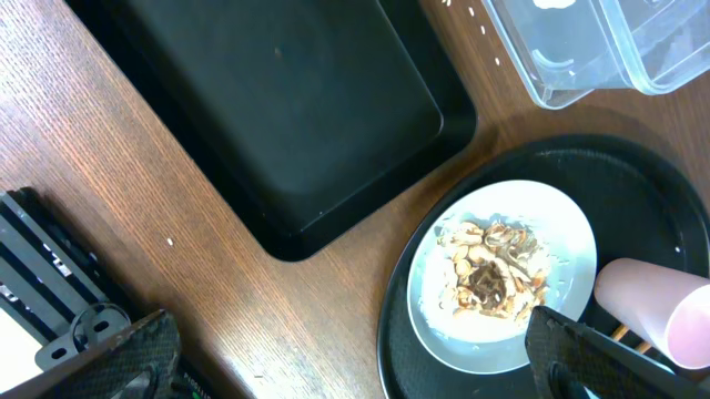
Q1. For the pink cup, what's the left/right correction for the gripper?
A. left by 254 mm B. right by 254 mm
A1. B.

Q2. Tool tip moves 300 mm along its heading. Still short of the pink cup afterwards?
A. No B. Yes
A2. A.

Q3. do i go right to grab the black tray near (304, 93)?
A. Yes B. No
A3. B.

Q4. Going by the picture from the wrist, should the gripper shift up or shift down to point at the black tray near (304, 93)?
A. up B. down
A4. A.

